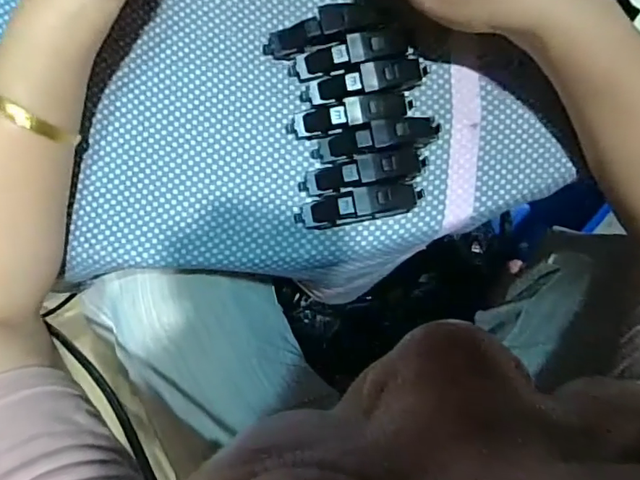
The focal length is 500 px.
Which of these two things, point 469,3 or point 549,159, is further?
point 549,159

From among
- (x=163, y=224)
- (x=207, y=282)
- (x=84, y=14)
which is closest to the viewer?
(x=84, y=14)

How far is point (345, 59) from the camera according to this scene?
323 millimetres

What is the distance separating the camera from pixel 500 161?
0.34m

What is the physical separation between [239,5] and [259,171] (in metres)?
0.11

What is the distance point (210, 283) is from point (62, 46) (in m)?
0.19

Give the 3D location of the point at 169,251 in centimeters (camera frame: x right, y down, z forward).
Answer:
(-9.8, 0.8, 32.5)

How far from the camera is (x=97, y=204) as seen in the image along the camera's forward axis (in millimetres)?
328

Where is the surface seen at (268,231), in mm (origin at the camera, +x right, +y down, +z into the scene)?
(-34, -5, 327)

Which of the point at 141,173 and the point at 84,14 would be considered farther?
the point at 141,173

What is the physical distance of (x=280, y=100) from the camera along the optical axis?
0.34 meters

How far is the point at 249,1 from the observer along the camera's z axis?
0.35 m

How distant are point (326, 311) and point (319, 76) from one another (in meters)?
0.73

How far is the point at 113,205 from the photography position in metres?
0.33

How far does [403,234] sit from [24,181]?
22.9cm

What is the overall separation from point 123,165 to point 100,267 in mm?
69

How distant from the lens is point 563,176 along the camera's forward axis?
0.34 metres

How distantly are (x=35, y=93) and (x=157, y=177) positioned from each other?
0.08m

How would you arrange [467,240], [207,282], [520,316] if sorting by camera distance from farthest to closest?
[467,240] > [520,316] > [207,282]

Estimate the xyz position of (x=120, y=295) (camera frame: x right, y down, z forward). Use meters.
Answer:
(-0.154, 0.043, 0.383)

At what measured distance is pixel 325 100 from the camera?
0.33 metres

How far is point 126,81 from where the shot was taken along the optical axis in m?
0.34
